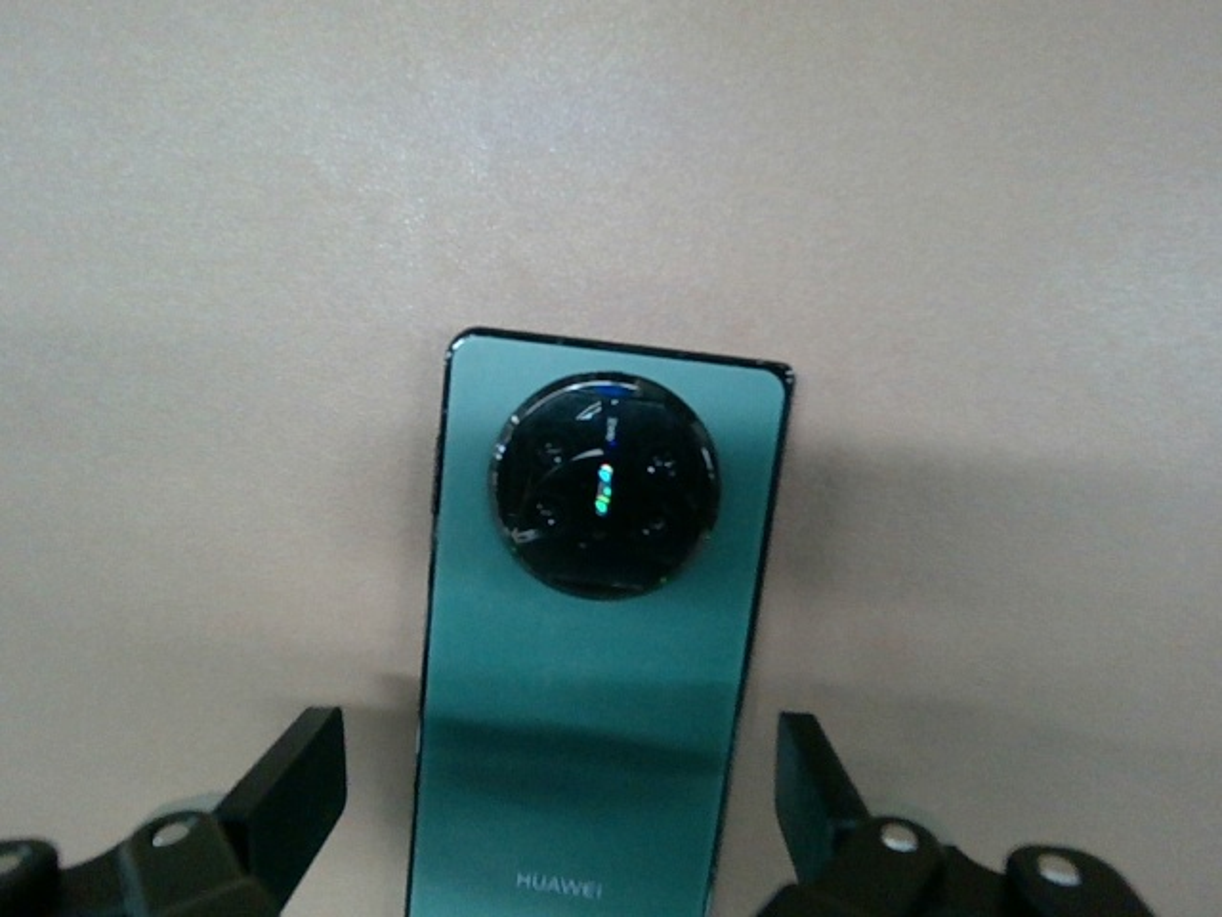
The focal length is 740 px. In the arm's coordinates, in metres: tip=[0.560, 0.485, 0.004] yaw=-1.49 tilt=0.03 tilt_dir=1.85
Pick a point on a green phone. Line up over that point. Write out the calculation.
Green phone: at (604, 495)
Going straight down, the gripper lands at: (567, 730)
Gap right in the image ≈ 0.009 m
Gap up in the image ≈ 0.054 m
Image right, in the arm's axes = (cos(yaw), sin(yaw)) = (cos(-1.49), sin(-1.49)) = (0.081, -0.997)
Image up, in the arm's axes = (-sin(yaw), cos(yaw)) = (0.997, 0.081)
Move = gap right × image right + gap up × image up = 0.009 × (0.081, -0.997) + 0.054 × (0.997, 0.081) = (0.055, -0.005) m
Target = tip + move = (0.560, 0.485) + (0.055, -0.005) = (0.615, 0.480) m
Length of the move = √(0.055² + (-0.005)²) = 0.055 m
Lined up before moving (within 0.02 m)? 0.055 ≥ 0.02, so no
